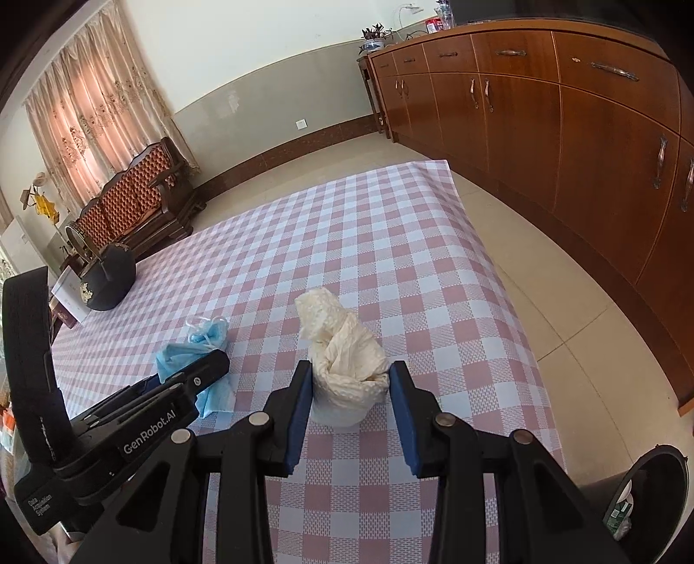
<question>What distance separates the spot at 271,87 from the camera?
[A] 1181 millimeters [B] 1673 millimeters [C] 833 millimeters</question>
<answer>B</answer>
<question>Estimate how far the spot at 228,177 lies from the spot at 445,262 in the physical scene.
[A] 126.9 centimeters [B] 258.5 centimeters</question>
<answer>B</answer>
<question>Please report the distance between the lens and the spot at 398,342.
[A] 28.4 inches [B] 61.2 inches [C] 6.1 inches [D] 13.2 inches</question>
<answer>C</answer>
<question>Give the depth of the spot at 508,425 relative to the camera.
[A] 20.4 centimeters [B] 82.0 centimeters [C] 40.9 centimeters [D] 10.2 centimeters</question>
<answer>D</answer>
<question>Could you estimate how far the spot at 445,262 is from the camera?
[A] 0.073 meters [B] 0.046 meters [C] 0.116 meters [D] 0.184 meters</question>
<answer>D</answer>
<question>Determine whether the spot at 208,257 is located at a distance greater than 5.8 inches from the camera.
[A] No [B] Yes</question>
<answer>B</answer>
